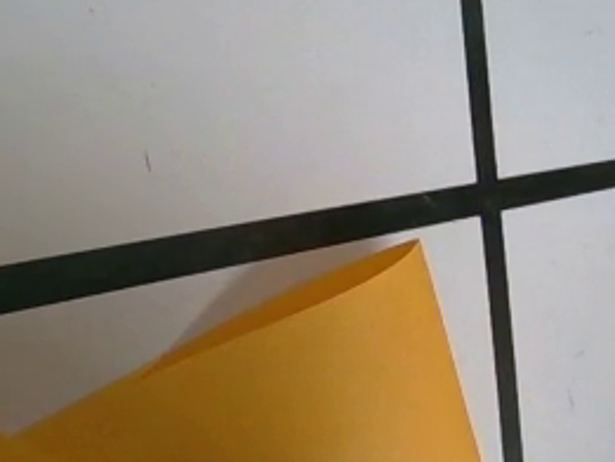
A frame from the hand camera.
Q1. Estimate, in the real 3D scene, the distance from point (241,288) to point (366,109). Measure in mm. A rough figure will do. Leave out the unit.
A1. 25

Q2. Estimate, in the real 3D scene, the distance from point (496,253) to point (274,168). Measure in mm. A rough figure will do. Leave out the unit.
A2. 36

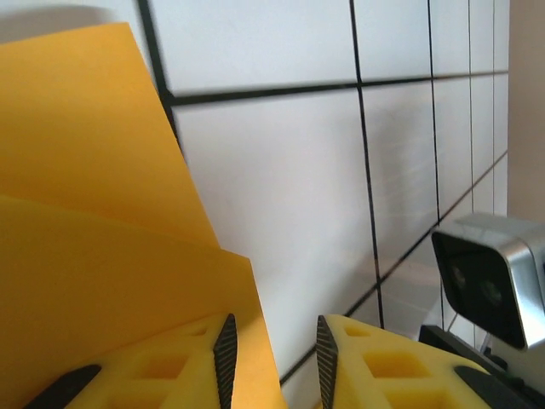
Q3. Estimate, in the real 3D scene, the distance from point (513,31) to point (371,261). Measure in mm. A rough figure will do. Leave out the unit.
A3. 467

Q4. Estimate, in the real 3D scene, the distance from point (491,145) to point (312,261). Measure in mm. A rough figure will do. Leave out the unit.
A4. 342

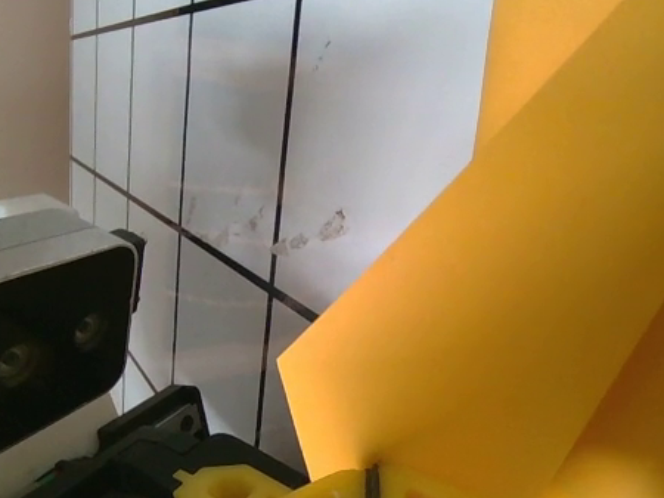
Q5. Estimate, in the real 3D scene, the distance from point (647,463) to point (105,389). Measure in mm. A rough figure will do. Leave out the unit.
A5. 122

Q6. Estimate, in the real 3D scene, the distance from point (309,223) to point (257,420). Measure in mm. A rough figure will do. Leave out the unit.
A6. 83

